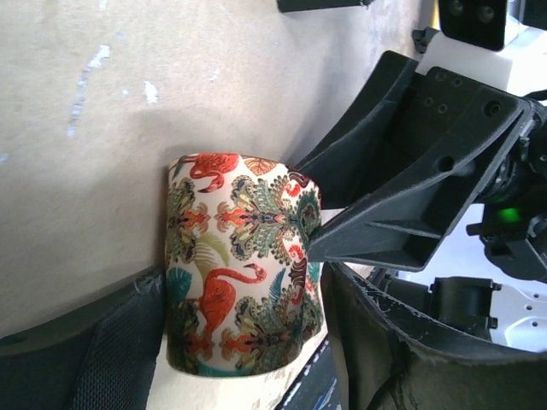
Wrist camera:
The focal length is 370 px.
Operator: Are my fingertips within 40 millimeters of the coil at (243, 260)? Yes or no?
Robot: yes
